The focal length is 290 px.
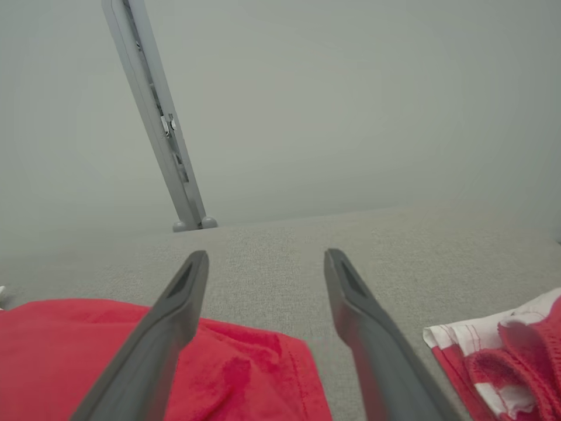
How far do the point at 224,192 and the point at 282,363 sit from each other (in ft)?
1.83

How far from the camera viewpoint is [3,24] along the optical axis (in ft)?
1.74

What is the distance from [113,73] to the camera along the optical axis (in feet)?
1.91

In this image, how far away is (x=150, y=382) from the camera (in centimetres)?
5.7

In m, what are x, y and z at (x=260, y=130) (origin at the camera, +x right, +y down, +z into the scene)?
(-0.047, -0.177, 0.648)

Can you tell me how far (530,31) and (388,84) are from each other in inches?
10.29

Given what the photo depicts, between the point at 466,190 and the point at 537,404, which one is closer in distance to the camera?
the point at 537,404

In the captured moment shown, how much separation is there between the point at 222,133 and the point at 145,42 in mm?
224

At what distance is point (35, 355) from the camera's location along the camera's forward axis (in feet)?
0.67

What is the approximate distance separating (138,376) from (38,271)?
18.80 inches

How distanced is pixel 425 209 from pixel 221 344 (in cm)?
36.4

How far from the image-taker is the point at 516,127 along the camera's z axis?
633 mm

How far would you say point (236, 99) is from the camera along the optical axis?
2.029 ft

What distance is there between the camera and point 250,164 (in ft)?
2.26

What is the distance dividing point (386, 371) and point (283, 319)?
0.21 meters

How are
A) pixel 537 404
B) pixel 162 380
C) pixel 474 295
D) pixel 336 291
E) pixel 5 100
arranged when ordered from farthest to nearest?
pixel 5 100, pixel 474 295, pixel 537 404, pixel 336 291, pixel 162 380

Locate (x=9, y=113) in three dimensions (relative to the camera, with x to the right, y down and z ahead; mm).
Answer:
(-613, -223, 608)

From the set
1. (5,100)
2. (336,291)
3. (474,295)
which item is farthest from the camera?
(5,100)

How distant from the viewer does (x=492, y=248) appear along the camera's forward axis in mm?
338

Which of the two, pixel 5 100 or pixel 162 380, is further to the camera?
pixel 5 100

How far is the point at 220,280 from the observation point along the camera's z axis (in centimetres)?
32.1

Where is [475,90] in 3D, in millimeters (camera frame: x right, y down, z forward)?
(385, -237, 602)

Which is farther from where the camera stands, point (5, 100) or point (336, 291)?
point (5, 100)
